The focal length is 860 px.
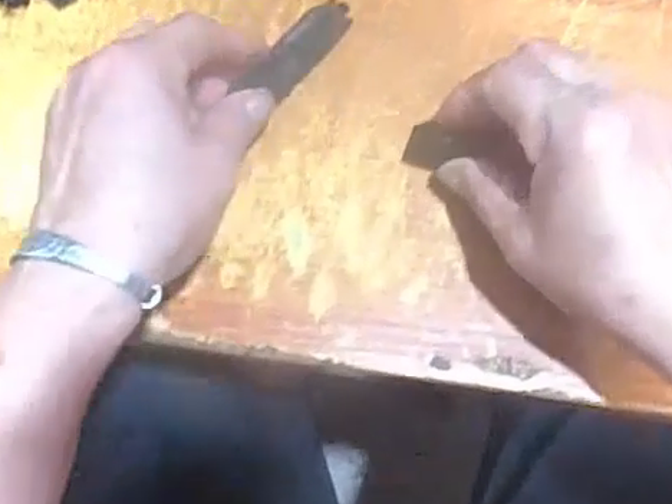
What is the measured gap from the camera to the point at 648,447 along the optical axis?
448 millimetres

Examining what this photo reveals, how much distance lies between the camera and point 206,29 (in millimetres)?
340

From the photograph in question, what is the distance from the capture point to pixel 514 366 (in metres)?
0.361

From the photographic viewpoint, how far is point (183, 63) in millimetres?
318

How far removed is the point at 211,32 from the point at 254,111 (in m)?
0.036

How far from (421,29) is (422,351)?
0.496 ft

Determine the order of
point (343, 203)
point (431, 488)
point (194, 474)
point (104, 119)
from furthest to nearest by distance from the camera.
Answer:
point (431, 488), point (194, 474), point (343, 203), point (104, 119)

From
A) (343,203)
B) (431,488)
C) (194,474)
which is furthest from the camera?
(431,488)

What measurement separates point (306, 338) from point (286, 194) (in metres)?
0.065

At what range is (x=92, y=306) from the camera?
28.1 centimetres

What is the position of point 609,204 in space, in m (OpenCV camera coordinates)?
(0.091, -0.016, 0.289)

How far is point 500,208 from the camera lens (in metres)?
0.338

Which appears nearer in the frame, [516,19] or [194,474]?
[516,19]

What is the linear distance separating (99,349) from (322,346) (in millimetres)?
108

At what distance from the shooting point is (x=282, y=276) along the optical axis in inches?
14.60

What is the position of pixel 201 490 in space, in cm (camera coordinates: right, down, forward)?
(-7.1, 12.5, 45.9)

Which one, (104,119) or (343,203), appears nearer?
(104,119)

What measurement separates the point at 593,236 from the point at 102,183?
16.8 centimetres

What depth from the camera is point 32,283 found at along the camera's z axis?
0.282 m

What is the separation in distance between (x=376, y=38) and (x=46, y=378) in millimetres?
220

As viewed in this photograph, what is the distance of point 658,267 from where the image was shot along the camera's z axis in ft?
0.946

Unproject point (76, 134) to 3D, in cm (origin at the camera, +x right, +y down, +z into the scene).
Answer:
(-9.1, -4.1, 30.0)
